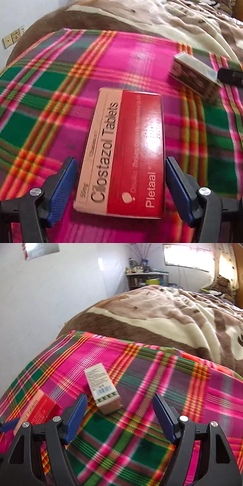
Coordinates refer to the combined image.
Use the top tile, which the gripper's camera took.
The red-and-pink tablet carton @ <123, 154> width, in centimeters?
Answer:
5.7 centimetres.
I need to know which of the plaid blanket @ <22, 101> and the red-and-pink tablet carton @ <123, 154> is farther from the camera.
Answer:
The plaid blanket.
